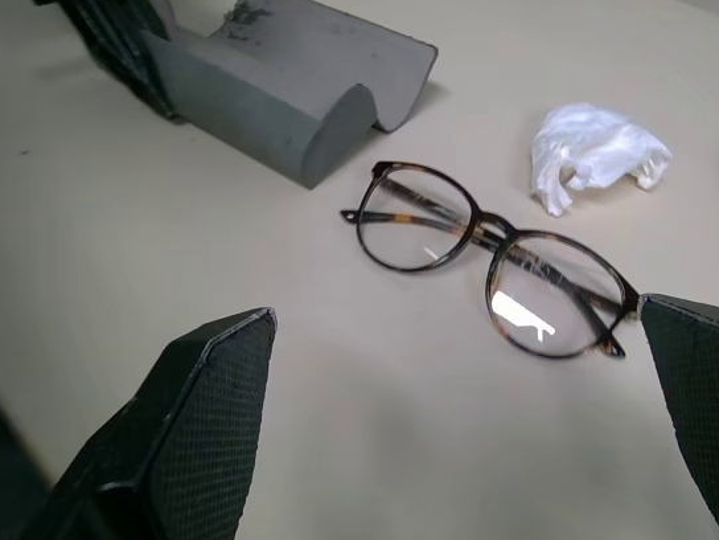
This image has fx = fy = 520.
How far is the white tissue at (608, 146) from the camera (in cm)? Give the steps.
Physical size ≈ 6.7 cm
Edges: (533, 169), (651, 134)
Size in the image = √((651 - 533)² + (169 - 134)²) = 123 px
Distance = focal length · physical size / size in the image = 520 · 6.7 / 123 = 28.3 cm
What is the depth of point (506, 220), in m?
0.258
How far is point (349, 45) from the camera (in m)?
0.323
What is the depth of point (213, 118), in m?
0.264
